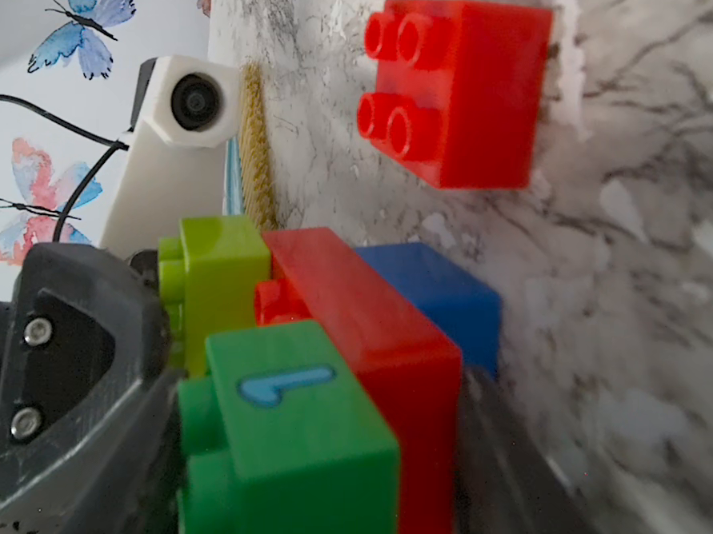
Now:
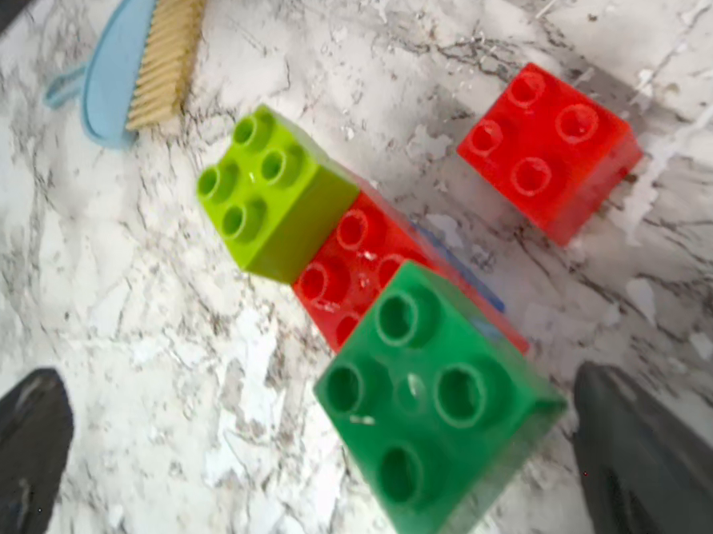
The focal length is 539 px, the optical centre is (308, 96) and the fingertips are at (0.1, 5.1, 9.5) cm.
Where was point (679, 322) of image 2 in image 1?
[673, 221]
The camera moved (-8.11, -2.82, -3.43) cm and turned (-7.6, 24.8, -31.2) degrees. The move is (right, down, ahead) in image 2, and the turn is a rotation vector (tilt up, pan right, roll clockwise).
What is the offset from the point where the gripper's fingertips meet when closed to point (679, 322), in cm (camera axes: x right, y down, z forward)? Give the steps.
Same point in image 1: (673, 221)
Lens distortion: small
Without the rotation = (673, 221) rotated by (7.6, -24.8, 31.2) degrees = (324, 223)
Disparity in x = 324 - 679 = -355 px
Pixels from centre = 324 - 308 = 16 px
Depth = (focal length * move right - pixels from centre * move ahead) / disparity = (539 * (-8.11) - 16 * (-3.43)) / (-355) = (-4371.29 - (-54.88)) / (-355) = -4316.41 / (-355) = 12.2 cm
Right of the camera ~ 8.4 cm
Down from the camera ~ 4.8 cm
From the fingertips = (right, down, depth) - fingertips = (8.4, 4.8, 12.2) - (0.1, 5.1, 9.5) = (8.3, -0.3, 2.7) cm
Is that point where the fingertips would close? no
